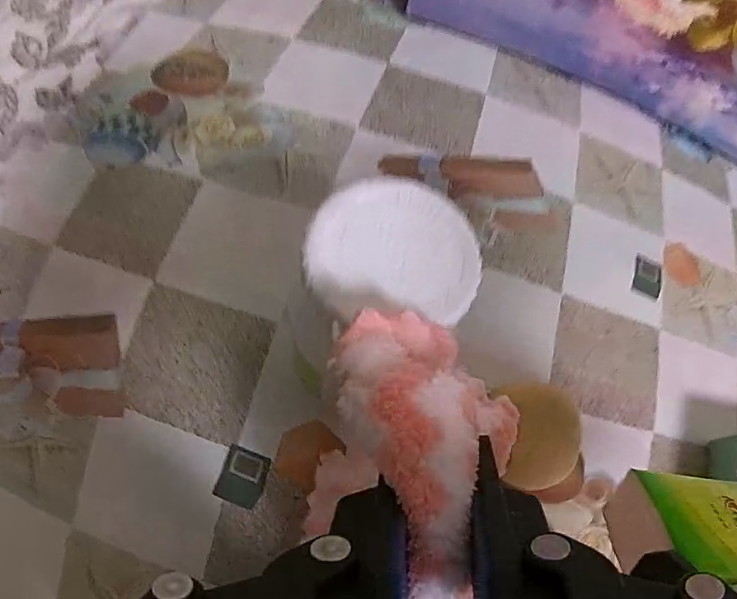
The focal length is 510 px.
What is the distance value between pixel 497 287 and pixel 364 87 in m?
0.15

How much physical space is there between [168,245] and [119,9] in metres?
0.22

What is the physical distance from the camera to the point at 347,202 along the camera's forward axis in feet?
0.46

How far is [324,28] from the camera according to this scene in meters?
0.31

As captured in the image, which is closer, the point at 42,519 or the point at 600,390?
the point at 42,519

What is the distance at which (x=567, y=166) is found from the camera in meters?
0.29

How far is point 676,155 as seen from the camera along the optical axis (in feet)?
1.01

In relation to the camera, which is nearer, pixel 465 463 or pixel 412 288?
pixel 465 463

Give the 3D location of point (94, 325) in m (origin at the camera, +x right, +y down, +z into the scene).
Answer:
(-0.133, 0.011, 0.219)

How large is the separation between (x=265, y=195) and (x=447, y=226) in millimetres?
140

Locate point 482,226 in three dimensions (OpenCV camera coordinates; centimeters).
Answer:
(6.0, -3.9, 26.2)

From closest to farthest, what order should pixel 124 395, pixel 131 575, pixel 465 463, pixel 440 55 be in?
pixel 465 463 → pixel 131 575 → pixel 124 395 → pixel 440 55

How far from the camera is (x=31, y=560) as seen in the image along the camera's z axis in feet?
0.57

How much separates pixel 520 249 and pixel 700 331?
0.409ft

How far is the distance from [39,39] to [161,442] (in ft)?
1.03

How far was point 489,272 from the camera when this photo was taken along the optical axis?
0.828ft

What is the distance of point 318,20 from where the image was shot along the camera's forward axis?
0.31 meters

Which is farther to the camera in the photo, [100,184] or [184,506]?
[100,184]

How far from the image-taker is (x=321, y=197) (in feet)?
0.85

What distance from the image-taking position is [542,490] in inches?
8.41

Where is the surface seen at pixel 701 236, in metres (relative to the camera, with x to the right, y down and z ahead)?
(0.219, -0.045, 0.281)

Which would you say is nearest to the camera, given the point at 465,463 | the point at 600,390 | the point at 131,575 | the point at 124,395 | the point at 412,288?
the point at 465,463

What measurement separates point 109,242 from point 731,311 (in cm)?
36.7
